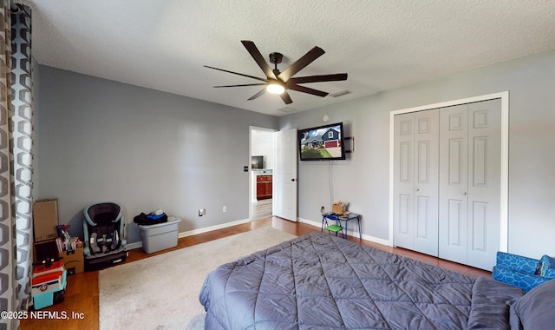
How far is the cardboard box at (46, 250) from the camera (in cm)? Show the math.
Edges: (33, 253), (57, 248)
True span ≈ 29.3 cm
Apparent span = √((57 - 33)² + (253 - 248)²) = 25 px
Focal length ≈ 220 px
Distance from the camera = focal length × true span / apparent span = 220 × 29.3 / 25 = 257.8 cm
